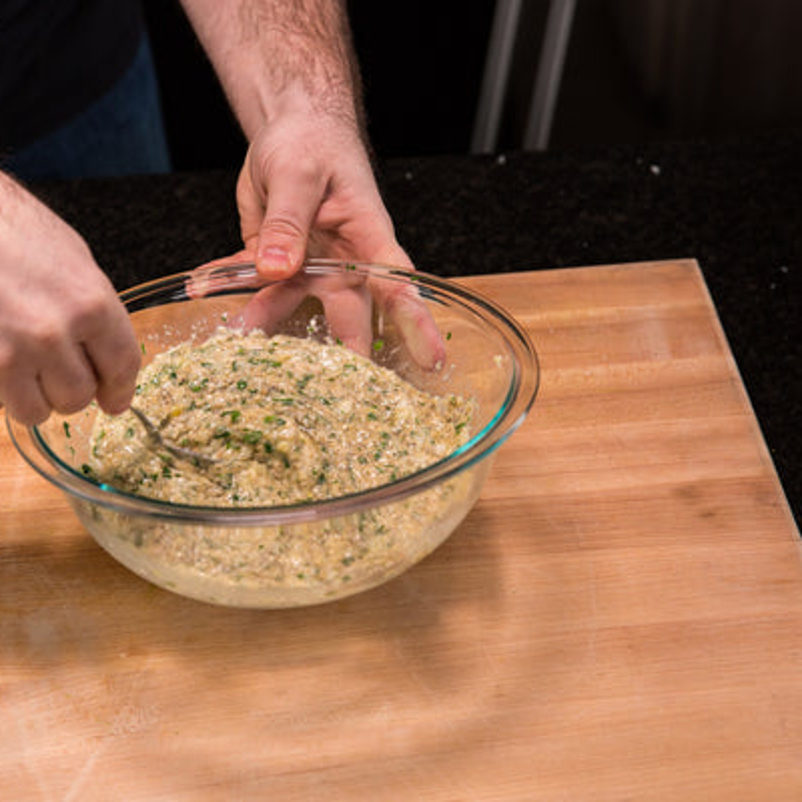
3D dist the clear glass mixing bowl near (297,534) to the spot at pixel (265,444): 2.4 inches
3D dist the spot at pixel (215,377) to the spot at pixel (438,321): 5.1 inches
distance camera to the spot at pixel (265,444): 32.7 inches
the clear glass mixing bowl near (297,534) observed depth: 31.1 inches
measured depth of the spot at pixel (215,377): 34.6 inches
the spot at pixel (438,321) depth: 35.9 inches
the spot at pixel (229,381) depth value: 34.4 inches
